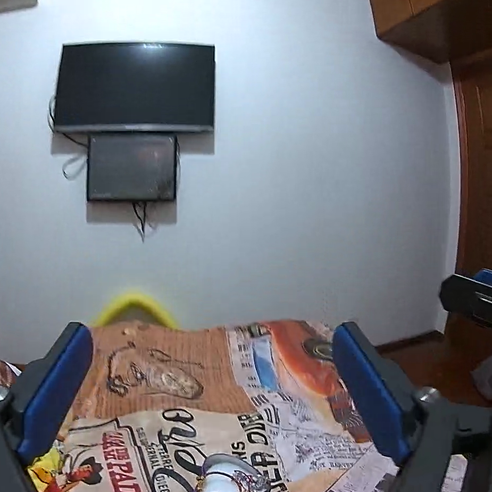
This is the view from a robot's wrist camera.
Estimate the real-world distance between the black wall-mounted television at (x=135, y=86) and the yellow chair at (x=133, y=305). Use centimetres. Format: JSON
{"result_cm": 100.3}
